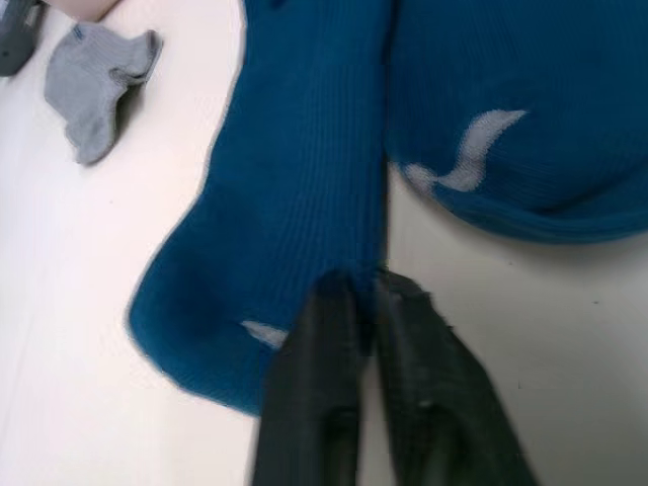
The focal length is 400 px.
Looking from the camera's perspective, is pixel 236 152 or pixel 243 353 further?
pixel 236 152

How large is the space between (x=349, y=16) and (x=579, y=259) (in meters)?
0.112

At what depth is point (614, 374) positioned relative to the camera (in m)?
0.072

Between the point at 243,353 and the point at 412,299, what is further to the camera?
the point at 243,353

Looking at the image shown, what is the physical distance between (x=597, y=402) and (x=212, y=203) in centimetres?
11.4

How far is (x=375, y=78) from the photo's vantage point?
0.406 ft

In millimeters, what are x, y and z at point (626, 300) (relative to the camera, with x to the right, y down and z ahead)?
(57, 11, 74)

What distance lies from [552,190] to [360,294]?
0.047 m

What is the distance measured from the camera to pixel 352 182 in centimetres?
11.1

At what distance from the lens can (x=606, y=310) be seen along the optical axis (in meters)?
0.075

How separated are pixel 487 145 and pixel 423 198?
0.019 metres

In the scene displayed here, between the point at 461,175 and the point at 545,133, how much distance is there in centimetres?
2.0

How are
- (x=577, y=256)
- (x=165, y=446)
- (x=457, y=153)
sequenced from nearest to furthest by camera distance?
(x=577, y=256)
(x=457, y=153)
(x=165, y=446)

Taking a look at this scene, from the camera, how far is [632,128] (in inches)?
3.13

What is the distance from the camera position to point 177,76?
0.227 m

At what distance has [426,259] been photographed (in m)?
0.097

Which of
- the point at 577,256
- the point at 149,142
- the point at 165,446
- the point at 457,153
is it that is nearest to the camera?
the point at 577,256

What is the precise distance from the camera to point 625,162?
0.078 meters

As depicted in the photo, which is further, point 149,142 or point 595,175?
point 149,142

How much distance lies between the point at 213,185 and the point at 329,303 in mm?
80

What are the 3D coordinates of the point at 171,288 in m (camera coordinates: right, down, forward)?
(-0.040, 0.013, 0.110)

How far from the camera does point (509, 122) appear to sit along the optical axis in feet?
0.310

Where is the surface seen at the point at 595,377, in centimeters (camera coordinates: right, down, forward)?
(5.1, 2.5, 7.3)
